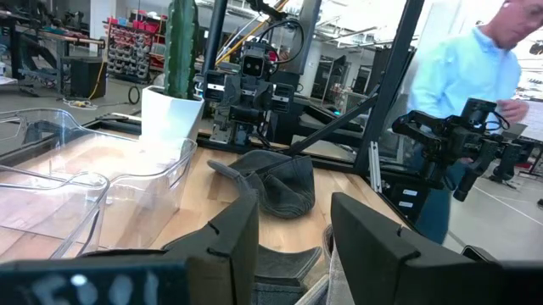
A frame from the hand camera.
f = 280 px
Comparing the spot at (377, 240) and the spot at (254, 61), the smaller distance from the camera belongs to the spot at (377, 240).
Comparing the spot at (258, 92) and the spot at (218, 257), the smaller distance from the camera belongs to the spot at (218, 257).
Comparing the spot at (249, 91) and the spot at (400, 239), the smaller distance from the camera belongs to the spot at (400, 239).
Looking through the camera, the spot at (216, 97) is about 0.584 meters away.
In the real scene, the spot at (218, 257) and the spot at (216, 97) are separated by 0.556 meters, point to point.
